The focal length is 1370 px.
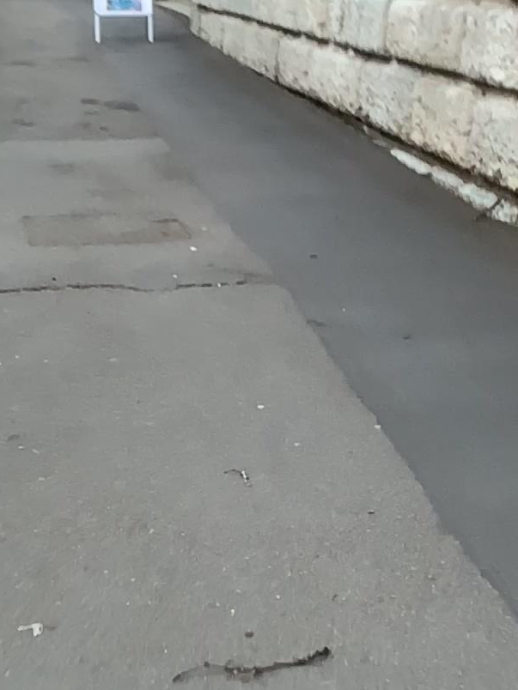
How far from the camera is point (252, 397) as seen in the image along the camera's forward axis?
13.9 feet

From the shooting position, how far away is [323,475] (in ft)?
12.1

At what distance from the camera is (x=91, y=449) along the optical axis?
12.7 ft

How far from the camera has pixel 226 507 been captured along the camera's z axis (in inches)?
138

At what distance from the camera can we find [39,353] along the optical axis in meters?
4.59

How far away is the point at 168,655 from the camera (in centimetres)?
287

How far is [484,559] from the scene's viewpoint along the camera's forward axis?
10.6 feet
